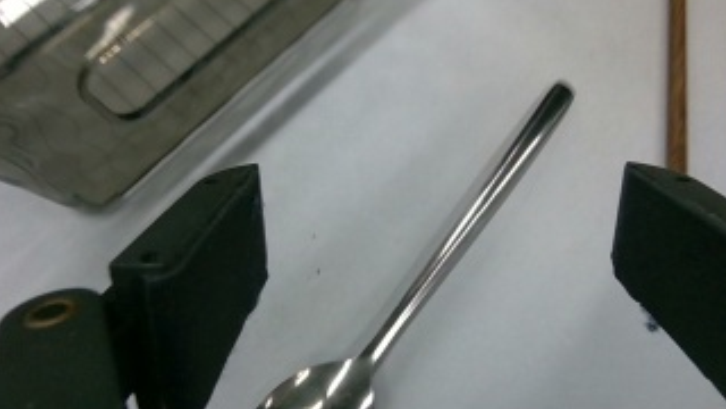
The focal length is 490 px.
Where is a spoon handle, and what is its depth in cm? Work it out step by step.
Position in the image: (520, 155)
Opposite edges: (371, 363), (566, 89)
Size in pixels = sqrt((566 - 371)**2 + (363 - 89)**2) = 336 px
True size ~ 12.8 cm
Depth = focal length * true size / size in pixels = 490 * 12.8 / 336 = 18.7 cm
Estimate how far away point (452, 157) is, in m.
0.19
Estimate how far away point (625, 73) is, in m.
0.20
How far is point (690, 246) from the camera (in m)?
0.08
